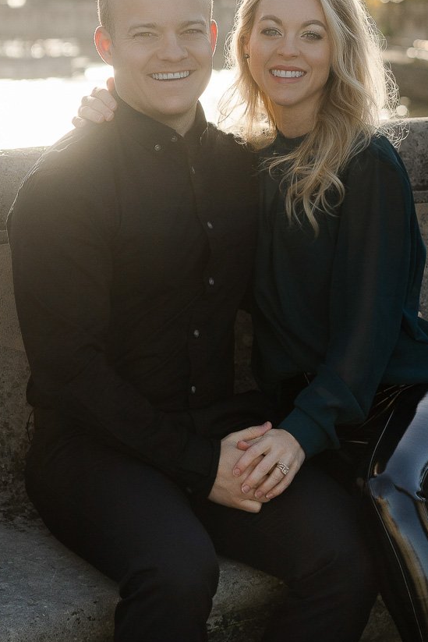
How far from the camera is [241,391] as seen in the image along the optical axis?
3666 mm

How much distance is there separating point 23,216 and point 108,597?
73 centimetres

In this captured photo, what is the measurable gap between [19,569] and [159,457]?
359 mm

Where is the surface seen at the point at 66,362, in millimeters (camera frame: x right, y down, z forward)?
(-276, 78, 2863)

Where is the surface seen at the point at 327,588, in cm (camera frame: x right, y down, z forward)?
(21, 49, 278)

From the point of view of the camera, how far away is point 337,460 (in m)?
3.02

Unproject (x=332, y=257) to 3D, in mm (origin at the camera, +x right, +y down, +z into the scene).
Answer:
(239, -129, 3074)

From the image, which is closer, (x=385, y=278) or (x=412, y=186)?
(x=385, y=278)

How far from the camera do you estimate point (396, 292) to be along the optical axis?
3005mm

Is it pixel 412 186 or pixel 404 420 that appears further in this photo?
pixel 412 186

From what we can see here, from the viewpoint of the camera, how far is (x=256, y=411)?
311 centimetres

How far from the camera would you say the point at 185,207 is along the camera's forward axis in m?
3.04

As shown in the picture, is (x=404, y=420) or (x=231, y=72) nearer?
(x=404, y=420)

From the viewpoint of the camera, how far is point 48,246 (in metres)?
2.86

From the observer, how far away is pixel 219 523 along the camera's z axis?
294cm

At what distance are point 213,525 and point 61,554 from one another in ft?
1.01

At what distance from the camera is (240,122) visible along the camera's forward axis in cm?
331

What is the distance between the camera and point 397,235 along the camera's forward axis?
3.03 metres

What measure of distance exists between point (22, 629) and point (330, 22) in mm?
1371

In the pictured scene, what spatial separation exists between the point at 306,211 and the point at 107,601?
2.80 feet

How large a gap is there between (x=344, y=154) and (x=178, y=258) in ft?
1.30
